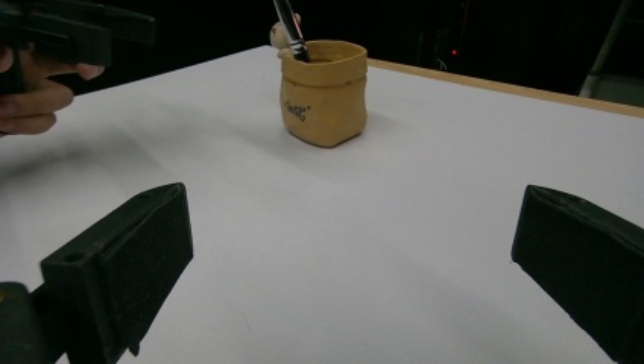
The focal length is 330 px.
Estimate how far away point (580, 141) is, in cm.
28.6
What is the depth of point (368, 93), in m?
0.408
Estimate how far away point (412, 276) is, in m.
0.178
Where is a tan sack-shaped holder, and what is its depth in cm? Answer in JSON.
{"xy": [324, 93], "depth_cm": 27.2}
